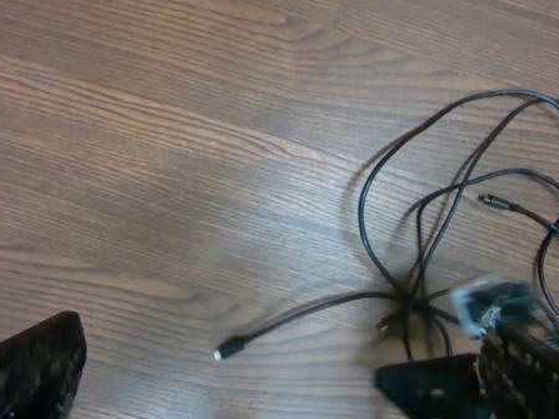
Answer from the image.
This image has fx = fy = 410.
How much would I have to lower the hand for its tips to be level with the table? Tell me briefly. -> The tool tip's height over the table is 29.4 cm.
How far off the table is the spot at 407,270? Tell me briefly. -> Measured up from the table, the spot at 407,270 is at 0.0 cm.
